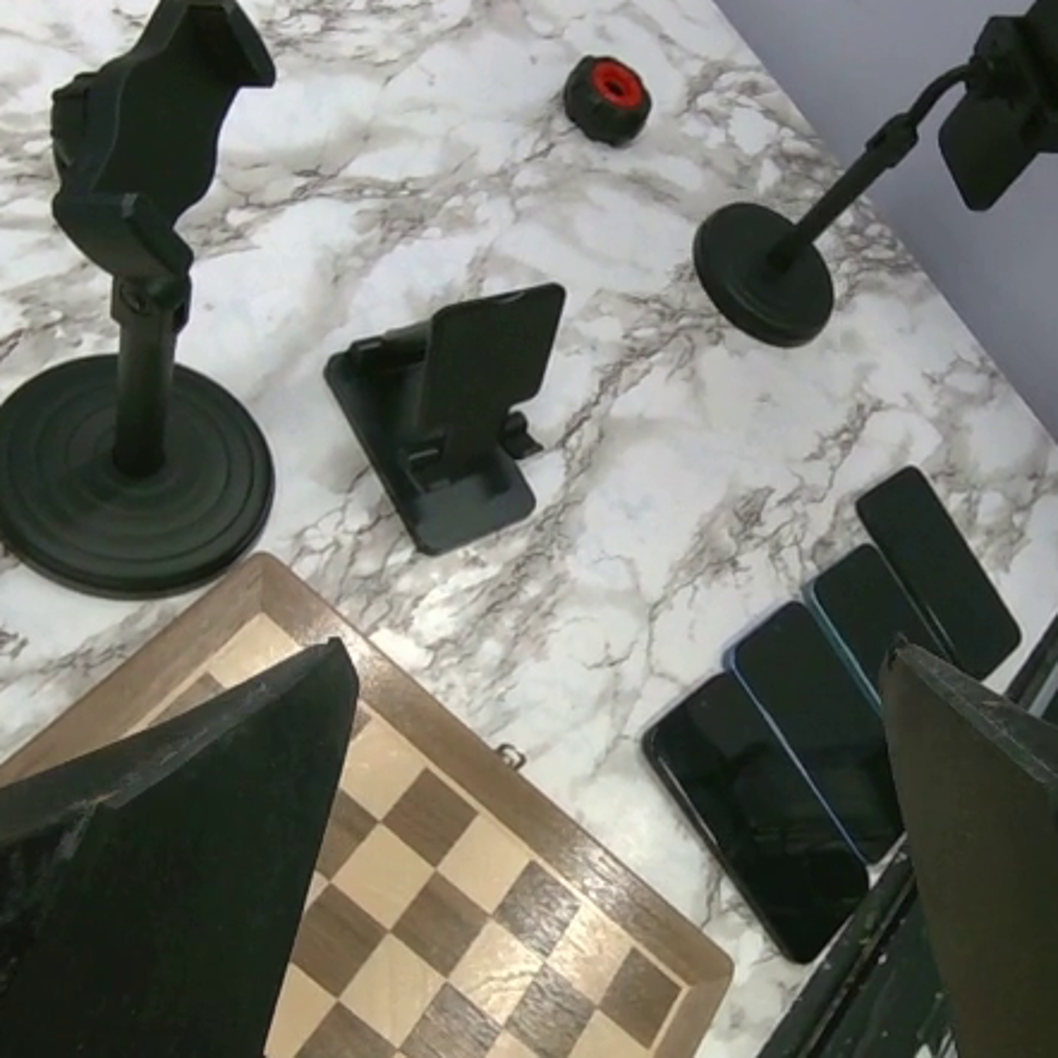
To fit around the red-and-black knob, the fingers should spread 56 mm.
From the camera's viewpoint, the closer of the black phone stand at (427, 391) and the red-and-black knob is the black phone stand.
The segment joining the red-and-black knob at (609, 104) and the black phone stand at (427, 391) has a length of 316 mm.
